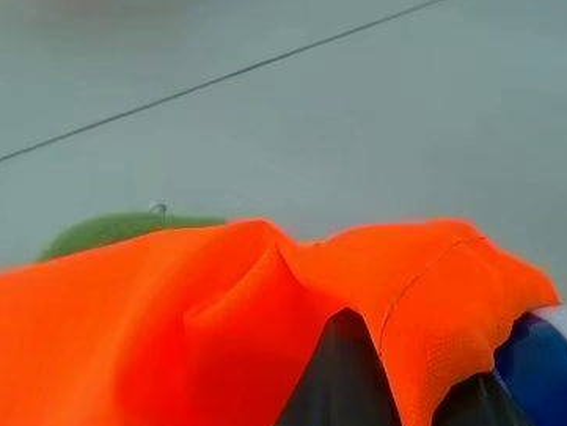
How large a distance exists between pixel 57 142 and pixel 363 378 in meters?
0.242

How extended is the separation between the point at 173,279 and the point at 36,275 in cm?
5.5

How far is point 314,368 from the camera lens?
0.238ft

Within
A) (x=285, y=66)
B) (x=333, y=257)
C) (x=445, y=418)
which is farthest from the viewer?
(x=285, y=66)

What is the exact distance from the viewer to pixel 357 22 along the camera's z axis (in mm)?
385

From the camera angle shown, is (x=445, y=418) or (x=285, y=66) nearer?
(x=445, y=418)

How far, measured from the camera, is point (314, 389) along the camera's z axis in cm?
6.9

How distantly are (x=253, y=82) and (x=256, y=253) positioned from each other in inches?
8.79

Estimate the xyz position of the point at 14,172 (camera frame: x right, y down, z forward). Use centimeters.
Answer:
(-10.9, -1.6, 26.3)

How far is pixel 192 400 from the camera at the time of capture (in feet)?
0.331

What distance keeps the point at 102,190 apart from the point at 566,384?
0.208 m

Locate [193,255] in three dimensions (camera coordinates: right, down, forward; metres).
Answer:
(-0.016, 0.008, 0.115)

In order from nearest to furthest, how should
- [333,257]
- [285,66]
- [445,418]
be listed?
[445,418]
[333,257]
[285,66]

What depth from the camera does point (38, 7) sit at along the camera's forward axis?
0.394 meters

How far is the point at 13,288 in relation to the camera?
0.150 metres

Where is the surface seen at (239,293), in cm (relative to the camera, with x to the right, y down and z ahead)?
(-0.7, 1.3, 10.4)

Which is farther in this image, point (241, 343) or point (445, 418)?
point (241, 343)

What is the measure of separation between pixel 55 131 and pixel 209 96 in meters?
0.072

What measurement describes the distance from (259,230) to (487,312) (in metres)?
0.050

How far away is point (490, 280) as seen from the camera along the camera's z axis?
0.284ft

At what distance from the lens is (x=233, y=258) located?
11.4cm

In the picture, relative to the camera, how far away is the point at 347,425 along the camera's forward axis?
6.4 cm

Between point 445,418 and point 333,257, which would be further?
point 333,257
